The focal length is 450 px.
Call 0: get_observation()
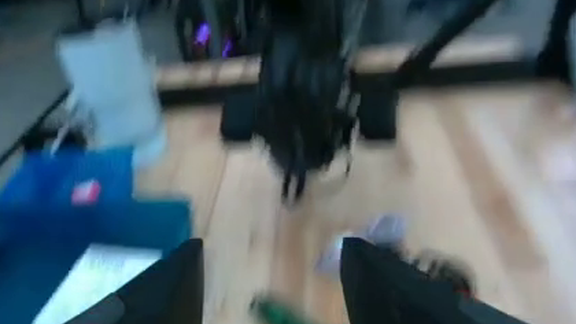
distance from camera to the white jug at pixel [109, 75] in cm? 56.5 centimeters
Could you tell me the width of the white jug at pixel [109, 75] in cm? 10.8 centimeters
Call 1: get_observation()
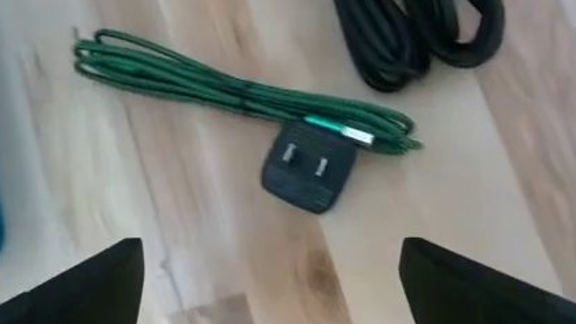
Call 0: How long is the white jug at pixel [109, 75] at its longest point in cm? 19.9 centimeters
